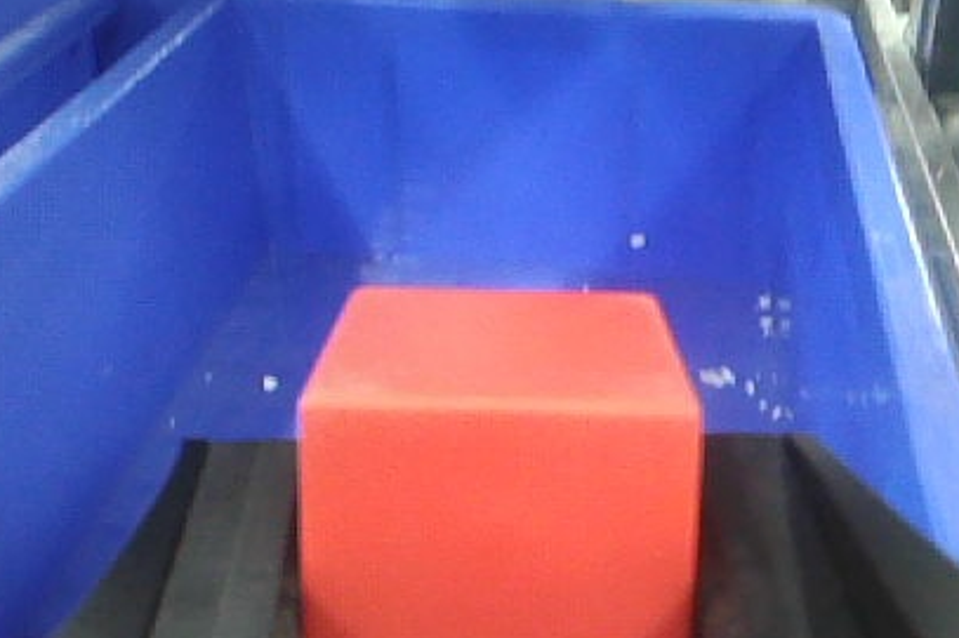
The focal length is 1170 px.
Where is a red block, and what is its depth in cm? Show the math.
Location: (500, 509)
Edges: (300, 521), (698, 530)
Size in pixels = √((698 - 300)² + (530 - 521)²) = 398 px
Real size ≈ 3.5 cm
Depth = focal length × real size / size in pixels = 1170 × 3.5 / 398 = 10.3 cm
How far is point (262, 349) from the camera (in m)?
0.64
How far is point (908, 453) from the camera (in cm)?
32.4
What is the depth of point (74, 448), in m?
0.50
